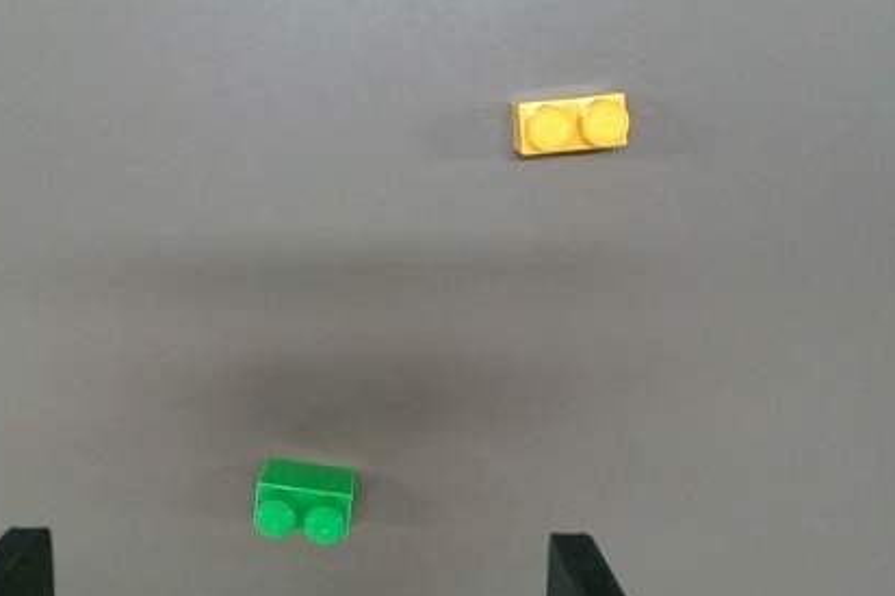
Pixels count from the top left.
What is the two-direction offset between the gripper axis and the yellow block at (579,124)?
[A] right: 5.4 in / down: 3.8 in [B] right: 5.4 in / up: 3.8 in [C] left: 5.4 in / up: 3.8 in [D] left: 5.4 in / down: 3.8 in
[B] right: 5.4 in / up: 3.8 in
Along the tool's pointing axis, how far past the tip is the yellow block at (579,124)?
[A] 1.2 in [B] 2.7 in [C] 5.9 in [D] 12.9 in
[D] 12.9 in
